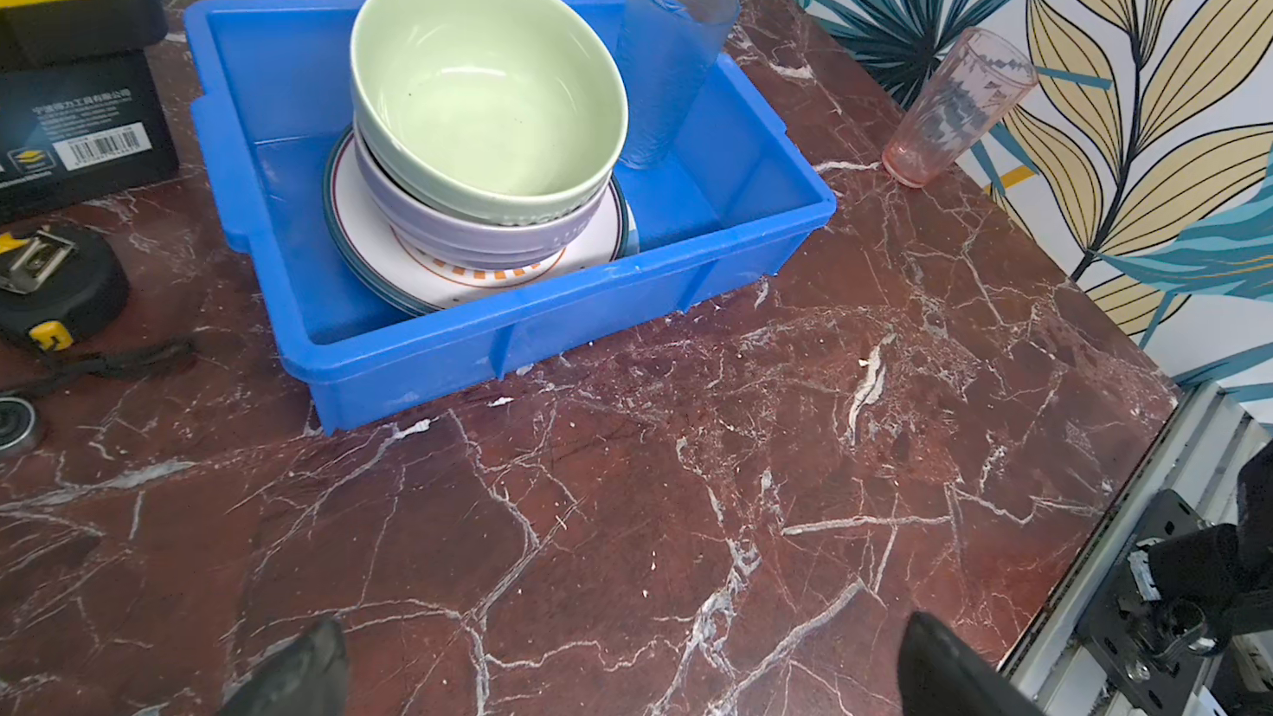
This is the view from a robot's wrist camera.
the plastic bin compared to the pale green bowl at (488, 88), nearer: The pale green bowl.
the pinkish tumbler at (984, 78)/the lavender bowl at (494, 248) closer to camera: The lavender bowl.
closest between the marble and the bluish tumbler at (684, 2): The marble.
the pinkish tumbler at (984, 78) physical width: 7.4 centimetres.
